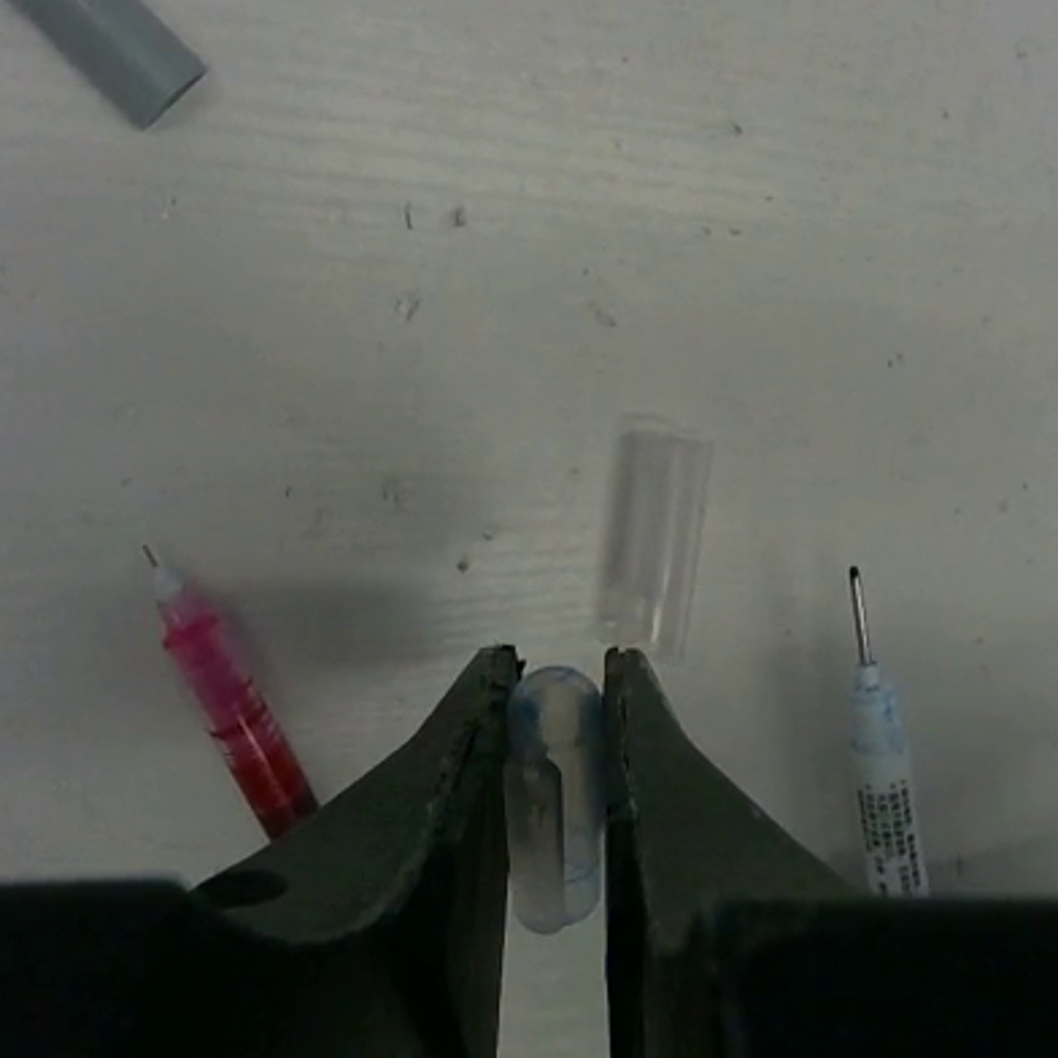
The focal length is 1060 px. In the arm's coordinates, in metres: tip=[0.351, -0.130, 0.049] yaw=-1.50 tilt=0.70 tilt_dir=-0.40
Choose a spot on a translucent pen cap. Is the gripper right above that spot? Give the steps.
Translucent pen cap: at (662, 465)
Going straight down, the gripper lands at: (501, 576)
Error right in the image ~ 0.030 m
Error up in the image ~ 0.018 m
Image right, in the arm's axes = (cos(yaw), sin(yaw)) = (cos(-1.50), sin(-1.50)) = (0.071, -0.997)
Image up, in the arm's axes = (-sin(yaw), cos(yaw)) = (0.997, 0.071)
Move = error right * image right + error up * image up = 0.030 * (0.071, -0.997) + 0.018 * (0.997, 0.071) = (0.020, -0.029) m
New position = tip + move = (0.351, -0.130) + (0.020, -0.029) = (0.371, -0.159) m
Distance to move = sqrt(0.020**2 + (-0.029)**2) = 0.035 m
Lined up (within 0.02 m)? 0.035 >= 0.02, so no
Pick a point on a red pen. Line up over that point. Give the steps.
Red pen: at (244, 727)
Going straight down, the gripper lands at: (501, 576)
Error right in the image ~ -0.044 m
Error up in the image ~ -0.019 m
Image right, in the arm's axes = (cos(yaw), sin(yaw)) = (cos(-1.50), sin(-1.50)) = (0.071, -0.997)
Image up, in the arm's axes = (-sin(yaw), cos(yaw)) = (0.997, 0.071)
Move = error right * image right + error up * image up = -0.044 * (0.071, -0.997) + (-0.019) * (0.997, 0.071) = (-0.022, 0.043) m
New position = tip + move = (0.351, -0.130) + (-0.022, 0.043) = (0.329, -0.087) m
Distance to move = sqrt((-0.022)**2 + 0.043**2) = 0.048 m
Lined up to begin with (within 0.02 m)? 0.048 >= 0.02, so no
